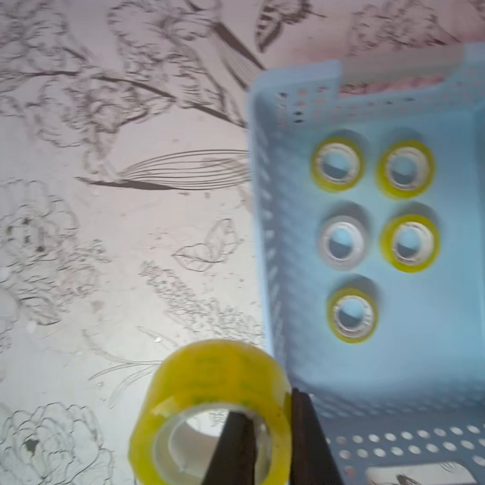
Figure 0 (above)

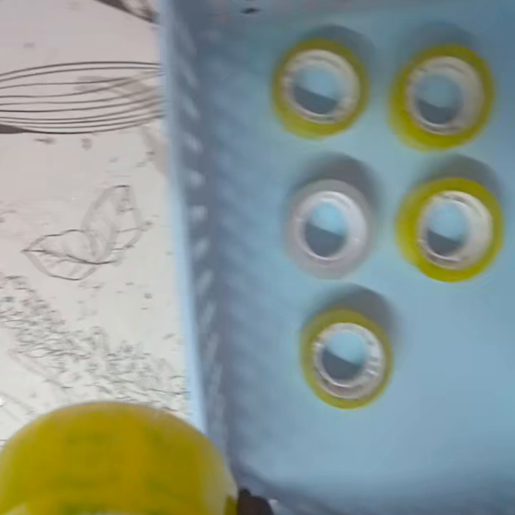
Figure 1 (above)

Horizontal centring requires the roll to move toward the left.
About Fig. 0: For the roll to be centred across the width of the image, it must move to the left.
